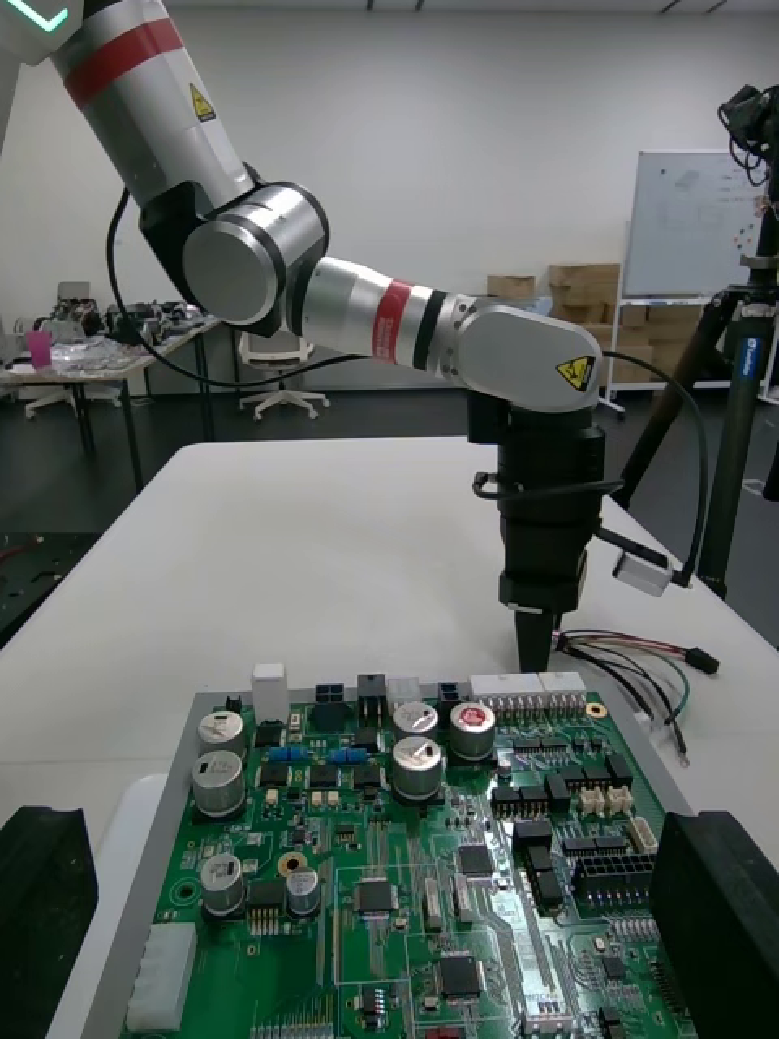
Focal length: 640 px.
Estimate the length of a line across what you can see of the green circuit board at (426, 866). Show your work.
True size ≈ 15.2 cm
Opposite edges: (169, 866), (645, 866)
Apparent size = 645 - 169 = 476 px
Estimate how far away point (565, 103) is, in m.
4.747
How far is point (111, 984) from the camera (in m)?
0.173
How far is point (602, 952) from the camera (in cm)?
18.1
